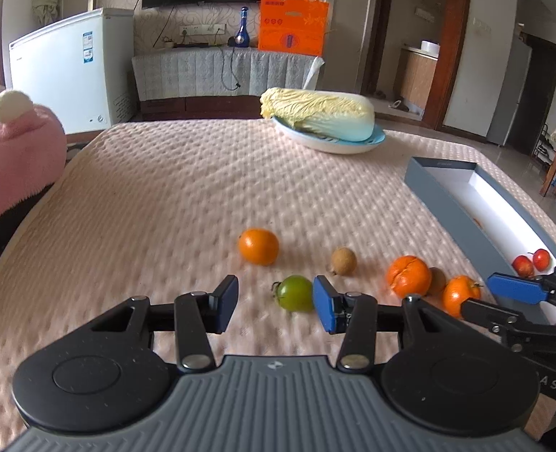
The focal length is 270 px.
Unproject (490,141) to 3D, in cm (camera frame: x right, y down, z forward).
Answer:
(270.6, -104.1, 248.1)

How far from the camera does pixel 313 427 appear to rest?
42mm

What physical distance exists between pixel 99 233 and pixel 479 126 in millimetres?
3445

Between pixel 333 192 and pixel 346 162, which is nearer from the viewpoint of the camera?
pixel 333 192

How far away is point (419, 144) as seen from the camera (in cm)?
52.0

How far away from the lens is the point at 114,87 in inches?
50.79

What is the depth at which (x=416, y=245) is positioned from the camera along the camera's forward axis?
0.875ft

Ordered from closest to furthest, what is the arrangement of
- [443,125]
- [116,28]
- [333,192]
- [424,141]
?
1. [333,192]
2. [424,141]
3. [116,28]
4. [443,125]

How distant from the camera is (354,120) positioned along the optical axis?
405mm

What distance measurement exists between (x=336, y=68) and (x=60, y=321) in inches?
88.05

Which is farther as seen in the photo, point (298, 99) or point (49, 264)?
point (298, 99)

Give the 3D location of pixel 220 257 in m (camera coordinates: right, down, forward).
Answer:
(-0.050, 0.027, 0.231)

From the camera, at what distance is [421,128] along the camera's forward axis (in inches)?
90.76

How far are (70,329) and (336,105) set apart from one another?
1.490ft

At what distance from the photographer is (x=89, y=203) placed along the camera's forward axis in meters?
0.263

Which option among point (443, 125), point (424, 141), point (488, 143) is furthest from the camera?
point (488, 143)

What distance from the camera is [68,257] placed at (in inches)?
7.88

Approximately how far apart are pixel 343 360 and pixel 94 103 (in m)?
1.803

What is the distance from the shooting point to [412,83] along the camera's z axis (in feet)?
8.705

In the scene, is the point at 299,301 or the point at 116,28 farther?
the point at 116,28

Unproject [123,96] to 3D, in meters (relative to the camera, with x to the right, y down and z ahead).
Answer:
(-1.048, -0.867, 1.446)

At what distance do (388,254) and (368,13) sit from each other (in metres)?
2.186

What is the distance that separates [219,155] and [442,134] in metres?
2.745
